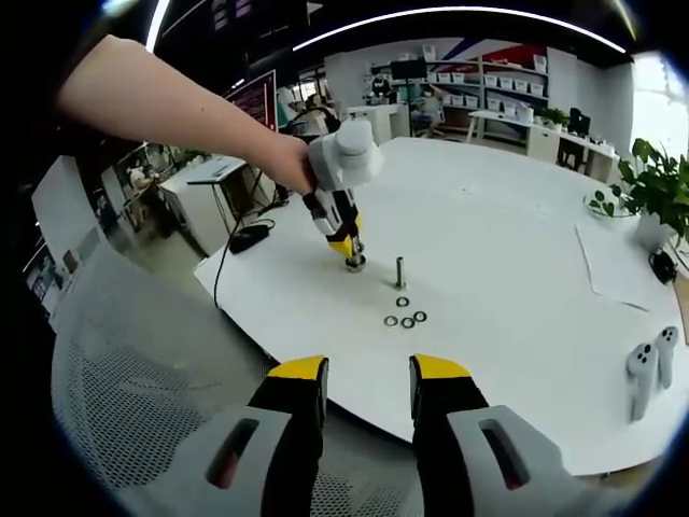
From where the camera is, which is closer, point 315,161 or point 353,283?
point 315,161

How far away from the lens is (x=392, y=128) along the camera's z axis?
3.708 meters

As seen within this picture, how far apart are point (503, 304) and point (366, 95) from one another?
6408mm

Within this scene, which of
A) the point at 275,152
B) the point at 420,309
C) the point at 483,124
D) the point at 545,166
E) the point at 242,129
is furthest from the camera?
the point at 483,124

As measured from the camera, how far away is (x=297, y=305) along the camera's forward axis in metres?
0.351

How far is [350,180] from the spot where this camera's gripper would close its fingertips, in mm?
181

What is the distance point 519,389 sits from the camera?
0.191m

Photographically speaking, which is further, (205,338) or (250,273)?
(250,273)

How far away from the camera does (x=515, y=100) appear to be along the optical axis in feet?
10.586

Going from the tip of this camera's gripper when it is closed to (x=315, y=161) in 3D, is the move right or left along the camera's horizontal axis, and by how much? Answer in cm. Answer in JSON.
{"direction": "left", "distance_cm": 6.0}

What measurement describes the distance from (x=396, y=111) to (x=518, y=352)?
442.6 cm

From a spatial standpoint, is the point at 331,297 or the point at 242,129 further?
the point at 331,297

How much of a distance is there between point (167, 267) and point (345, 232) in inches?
105.29

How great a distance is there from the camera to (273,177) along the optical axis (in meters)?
0.247

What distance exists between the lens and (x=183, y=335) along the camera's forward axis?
0.329m

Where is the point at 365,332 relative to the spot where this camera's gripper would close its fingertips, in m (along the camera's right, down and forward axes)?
(-0.004, 0.046, 0.171)

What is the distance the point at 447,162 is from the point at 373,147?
66.9 centimetres

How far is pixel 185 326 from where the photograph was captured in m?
0.345

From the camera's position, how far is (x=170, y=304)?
1.306 feet

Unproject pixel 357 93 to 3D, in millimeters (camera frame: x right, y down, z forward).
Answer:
(-59, -4415, 4946)

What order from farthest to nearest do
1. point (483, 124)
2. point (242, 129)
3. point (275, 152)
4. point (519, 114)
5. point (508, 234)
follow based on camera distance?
point (483, 124) > point (519, 114) > point (508, 234) > point (275, 152) > point (242, 129)

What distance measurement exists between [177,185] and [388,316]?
7.721 ft

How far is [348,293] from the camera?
0.356 meters

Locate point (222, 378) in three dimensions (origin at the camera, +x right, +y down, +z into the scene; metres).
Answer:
(-0.211, 0.185, 0.264)

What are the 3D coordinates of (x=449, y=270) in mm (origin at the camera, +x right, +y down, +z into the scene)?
(148, 22, 358)

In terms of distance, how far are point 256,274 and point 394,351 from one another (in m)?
0.308

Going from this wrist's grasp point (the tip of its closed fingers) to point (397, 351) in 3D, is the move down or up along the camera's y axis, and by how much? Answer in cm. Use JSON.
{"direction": "down", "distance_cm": 6.4}
